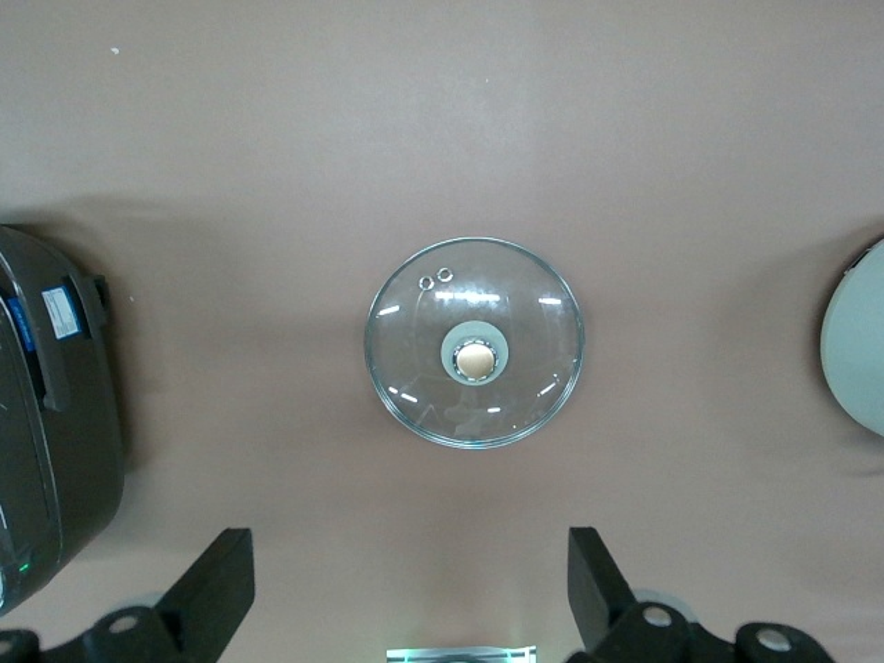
* **jaw alignment to the lid at (x=474, y=328) (cm; positive means right and down):** [+3.9, -3.8]
* **the lid at (x=474, y=328) forward offset from the gripper tips along the gripper's pointing direction (cm):** 39.4
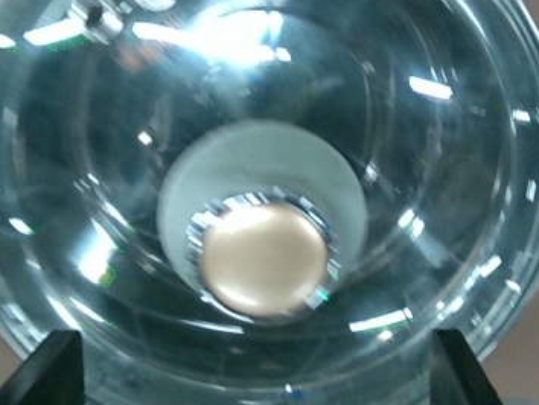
* **jaw alignment to the lid at (x=258, y=149) (cm; count right and down as positive):** [-0.2, -4.9]
* **the lid at (x=258, y=149) forward offset from the gripper tips along the gripper's pointing direction (cm):** 3.4
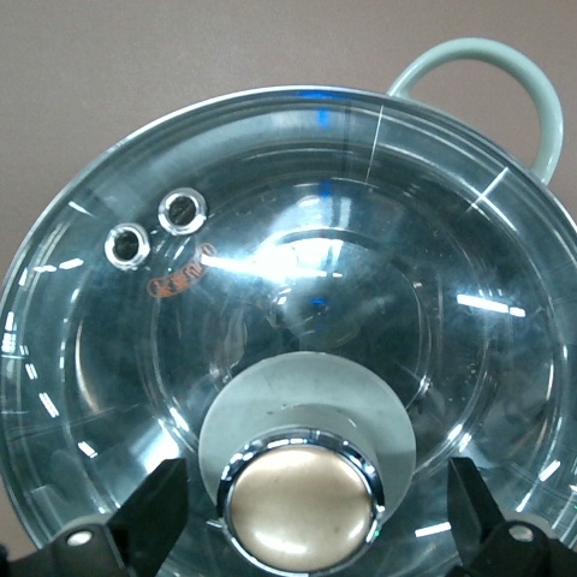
* **jaw alignment to the lid at (x=265, y=225) (cm; use signs: + is right and down):** [-2.1, -8.7]
* **the lid at (x=265, y=225) forward offset from the gripper tips along the gripper's pointing direction (cm):** 2.3
